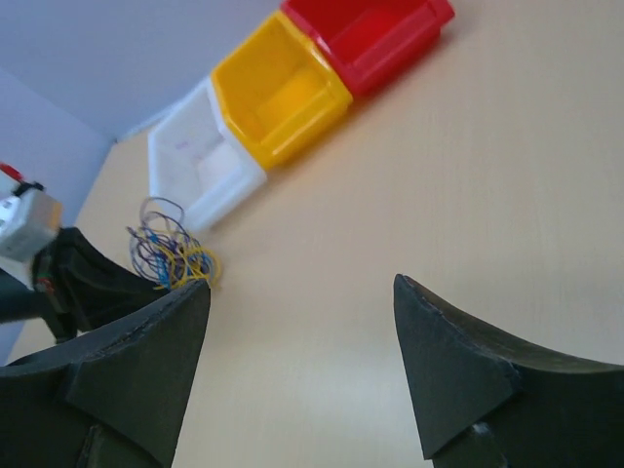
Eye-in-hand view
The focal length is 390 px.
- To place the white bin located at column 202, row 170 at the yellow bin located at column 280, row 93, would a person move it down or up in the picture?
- up
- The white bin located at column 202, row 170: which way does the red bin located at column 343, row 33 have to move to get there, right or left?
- left
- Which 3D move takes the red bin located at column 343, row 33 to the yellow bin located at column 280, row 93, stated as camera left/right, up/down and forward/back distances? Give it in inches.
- left by 3.3 in / down by 2.6 in / forward by 1.2 in
